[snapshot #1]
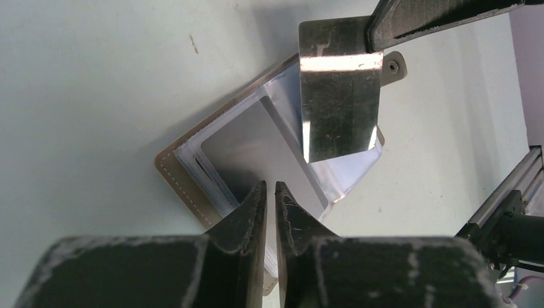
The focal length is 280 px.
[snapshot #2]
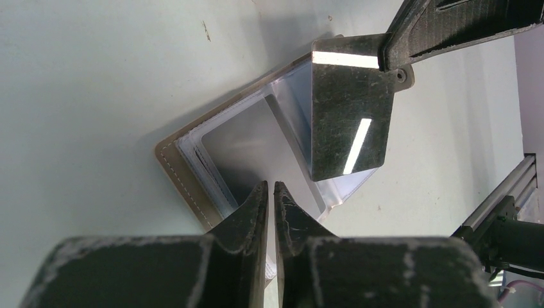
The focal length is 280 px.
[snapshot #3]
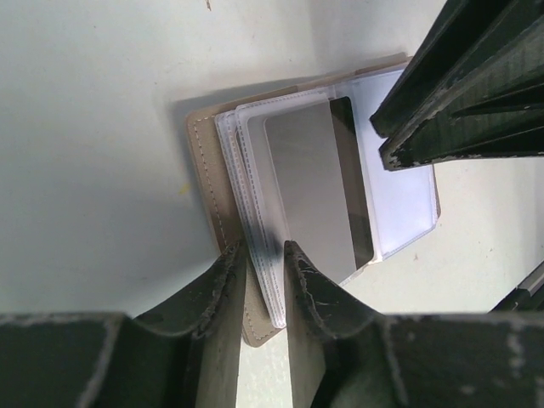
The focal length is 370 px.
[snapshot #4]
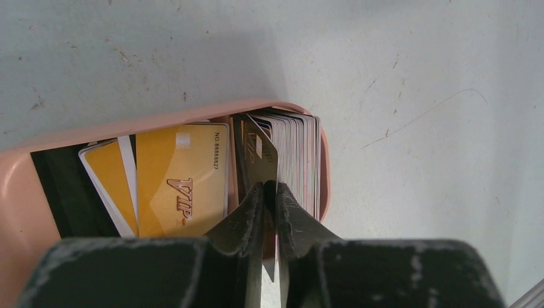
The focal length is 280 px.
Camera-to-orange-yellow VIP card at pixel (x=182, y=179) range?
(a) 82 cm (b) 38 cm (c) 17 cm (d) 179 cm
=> c
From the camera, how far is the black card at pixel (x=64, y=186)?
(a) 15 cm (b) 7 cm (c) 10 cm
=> a
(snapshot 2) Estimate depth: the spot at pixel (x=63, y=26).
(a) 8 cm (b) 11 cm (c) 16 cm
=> b
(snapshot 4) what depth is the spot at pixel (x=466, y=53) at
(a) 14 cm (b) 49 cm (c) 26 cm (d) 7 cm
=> c
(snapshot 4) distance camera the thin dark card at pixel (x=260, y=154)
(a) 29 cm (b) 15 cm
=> b
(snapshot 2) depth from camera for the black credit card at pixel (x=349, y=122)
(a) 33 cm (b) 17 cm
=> b
